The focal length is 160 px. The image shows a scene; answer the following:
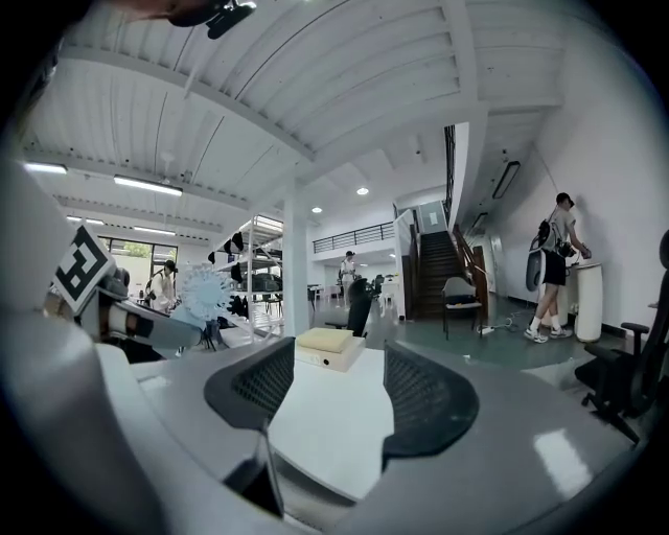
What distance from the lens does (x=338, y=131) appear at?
1563 millimetres

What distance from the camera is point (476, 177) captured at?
6.173 feet

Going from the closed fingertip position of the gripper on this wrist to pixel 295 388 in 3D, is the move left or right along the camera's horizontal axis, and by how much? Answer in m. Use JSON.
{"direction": "left", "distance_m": 0.134}

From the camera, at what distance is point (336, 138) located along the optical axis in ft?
5.510

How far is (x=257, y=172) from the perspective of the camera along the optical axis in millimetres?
2156

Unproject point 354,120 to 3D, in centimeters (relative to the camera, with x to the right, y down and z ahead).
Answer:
(17.5, -161.3, 141.7)

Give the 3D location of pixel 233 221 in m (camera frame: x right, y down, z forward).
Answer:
(-2.767, -1.097, 3.590)

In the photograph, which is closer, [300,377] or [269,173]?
[300,377]

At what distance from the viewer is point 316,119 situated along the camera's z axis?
1384 mm

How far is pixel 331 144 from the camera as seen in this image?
172.8cm

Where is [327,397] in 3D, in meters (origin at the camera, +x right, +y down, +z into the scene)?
(-0.034, 0.390, 0.372)

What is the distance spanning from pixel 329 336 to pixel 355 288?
53.2 centimetres

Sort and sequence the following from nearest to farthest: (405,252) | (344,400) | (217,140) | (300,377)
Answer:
(344,400)
(300,377)
(217,140)
(405,252)

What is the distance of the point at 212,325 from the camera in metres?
1.847

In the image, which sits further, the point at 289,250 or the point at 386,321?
the point at 386,321

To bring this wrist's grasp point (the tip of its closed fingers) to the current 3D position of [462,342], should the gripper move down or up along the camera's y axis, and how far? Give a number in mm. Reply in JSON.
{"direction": "down", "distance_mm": 908}

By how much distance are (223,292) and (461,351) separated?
6.728ft

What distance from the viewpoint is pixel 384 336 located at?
7.097 ft

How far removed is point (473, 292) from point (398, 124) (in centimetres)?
220.6

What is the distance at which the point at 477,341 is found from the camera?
55.68 inches

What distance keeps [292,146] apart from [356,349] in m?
2.104

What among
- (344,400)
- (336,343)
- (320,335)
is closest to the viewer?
(344,400)

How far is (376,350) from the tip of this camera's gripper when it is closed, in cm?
70.9

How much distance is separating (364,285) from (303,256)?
44.07 inches

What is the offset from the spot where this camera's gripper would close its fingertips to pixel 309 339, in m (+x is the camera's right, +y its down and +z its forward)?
(-0.119, 0.274, 0.521)

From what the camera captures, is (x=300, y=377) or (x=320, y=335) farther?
(x=320, y=335)

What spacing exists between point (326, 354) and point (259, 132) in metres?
2.062
